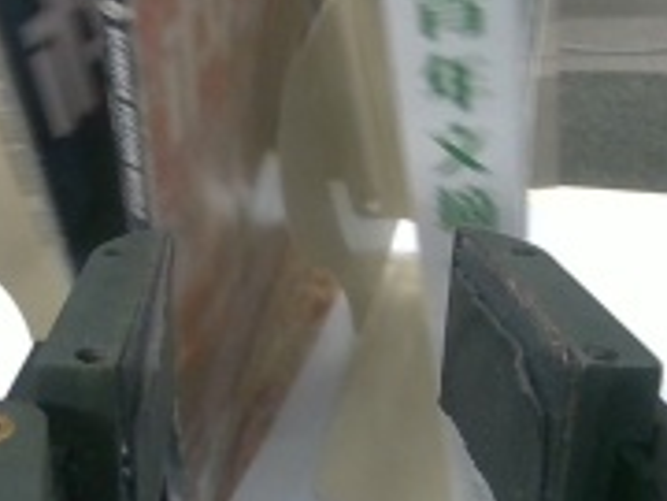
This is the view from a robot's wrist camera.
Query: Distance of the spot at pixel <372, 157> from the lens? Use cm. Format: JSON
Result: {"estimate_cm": 37.3}
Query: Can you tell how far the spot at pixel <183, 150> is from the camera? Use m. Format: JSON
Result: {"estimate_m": 0.209}
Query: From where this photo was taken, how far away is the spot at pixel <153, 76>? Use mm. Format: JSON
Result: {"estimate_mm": 186}
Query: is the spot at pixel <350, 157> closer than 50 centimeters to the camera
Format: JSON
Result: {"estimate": true}
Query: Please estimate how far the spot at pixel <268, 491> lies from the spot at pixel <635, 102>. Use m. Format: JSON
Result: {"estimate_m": 1.382}
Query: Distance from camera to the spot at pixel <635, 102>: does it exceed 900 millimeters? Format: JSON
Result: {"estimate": true}
